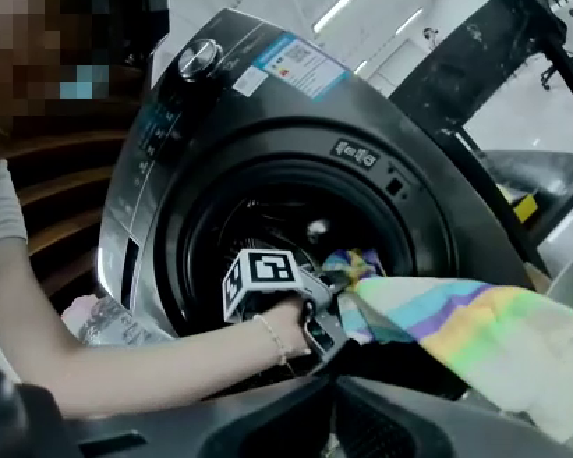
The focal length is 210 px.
(1) Now find how far the surface at column 149, row 299 is from the surface at column 154, row 203. Give it in centimeters. Just the number.
Solution: 17.5
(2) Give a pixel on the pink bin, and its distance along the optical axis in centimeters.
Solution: Not found.
(3) Estimate the distance that separates the surface at column 358, row 89 and the surface at column 331, row 293. Give it in centimeters. Just the number.
Solution: 26.1
(4) For this image, is the camera closer to the surface at column 467, row 103 or not, when compared with the dark grey front-loading washing machine near column 307, row 96?
Solution: No.
